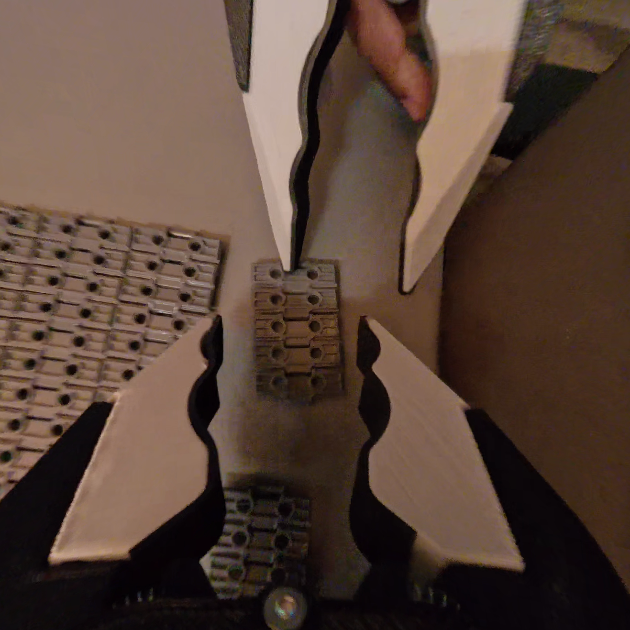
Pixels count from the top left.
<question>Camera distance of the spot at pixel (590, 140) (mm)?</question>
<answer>185 millimeters</answer>
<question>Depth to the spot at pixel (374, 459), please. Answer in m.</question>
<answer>0.077 meters</answer>
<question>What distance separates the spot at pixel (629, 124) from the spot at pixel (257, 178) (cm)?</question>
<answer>15.6 centimeters</answer>
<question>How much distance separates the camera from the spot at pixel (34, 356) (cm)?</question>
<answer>14.7 centimeters</answer>
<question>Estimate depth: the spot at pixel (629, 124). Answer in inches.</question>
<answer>6.9 inches</answer>
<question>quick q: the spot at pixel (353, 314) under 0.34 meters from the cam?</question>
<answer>yes</answer>
